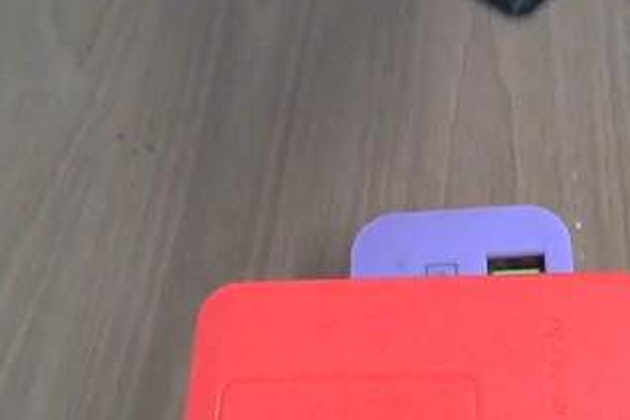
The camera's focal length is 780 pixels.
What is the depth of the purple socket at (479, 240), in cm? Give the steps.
Physical span: about 4.8 cm
Edges: (352, 243), (568, 239)
Span in the image = sqrt((568 - 352)^2 + (243 - 239)^2) = 216 px
Depth = focal length * physical span / span in the image = 780 * 4.8 / 216 = 17.3 cm
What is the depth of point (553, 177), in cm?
21.4
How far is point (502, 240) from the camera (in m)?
0.171
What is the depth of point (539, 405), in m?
0.091
